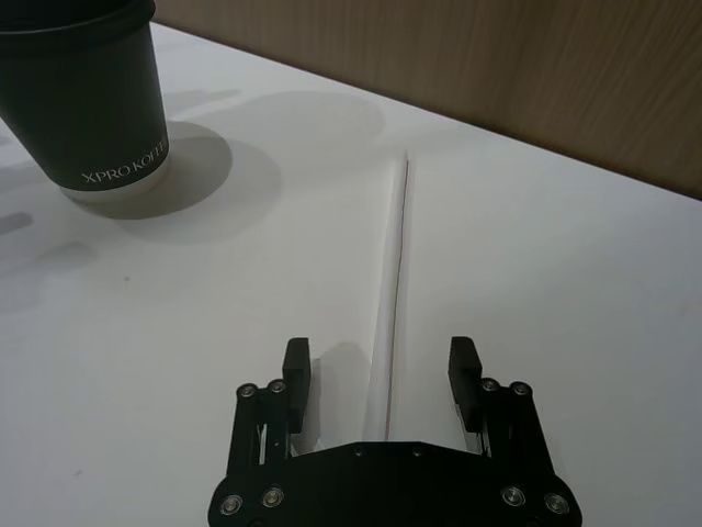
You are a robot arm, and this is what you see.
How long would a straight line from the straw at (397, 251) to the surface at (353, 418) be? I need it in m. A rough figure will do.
Looks like 0.09 m.
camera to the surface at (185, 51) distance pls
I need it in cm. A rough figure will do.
36 cm.
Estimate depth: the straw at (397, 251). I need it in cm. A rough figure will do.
I'd estimate 23 cm.
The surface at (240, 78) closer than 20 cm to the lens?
No
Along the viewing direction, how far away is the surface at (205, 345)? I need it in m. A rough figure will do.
0.19 m, roughly.
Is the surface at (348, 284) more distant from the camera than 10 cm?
Yes
